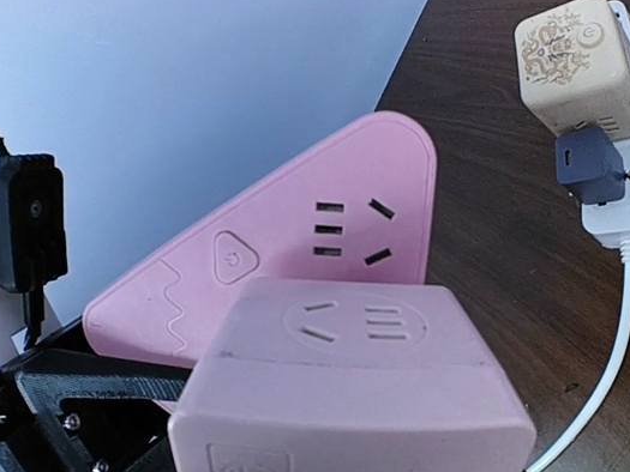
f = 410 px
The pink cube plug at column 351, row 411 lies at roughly 56 mm from the camera.
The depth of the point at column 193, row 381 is 61 mm.
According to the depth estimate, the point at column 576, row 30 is 148 mm from the camera.
